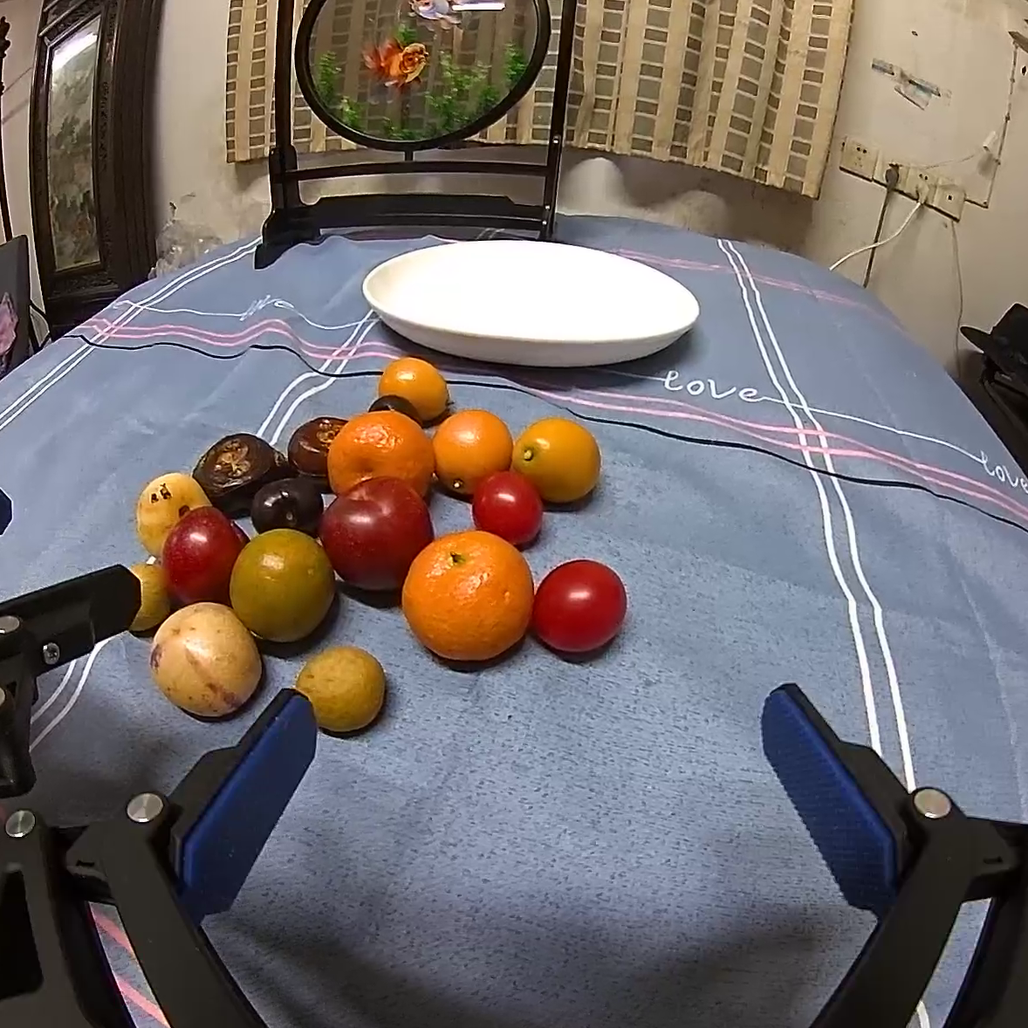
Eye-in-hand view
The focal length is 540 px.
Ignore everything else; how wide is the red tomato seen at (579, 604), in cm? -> 3.1
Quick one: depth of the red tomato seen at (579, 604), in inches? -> 6.8
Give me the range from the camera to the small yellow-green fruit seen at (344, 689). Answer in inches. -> 5.7
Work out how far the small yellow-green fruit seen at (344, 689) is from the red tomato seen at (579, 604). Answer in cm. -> 7.8
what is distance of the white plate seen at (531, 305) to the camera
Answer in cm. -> 40.4
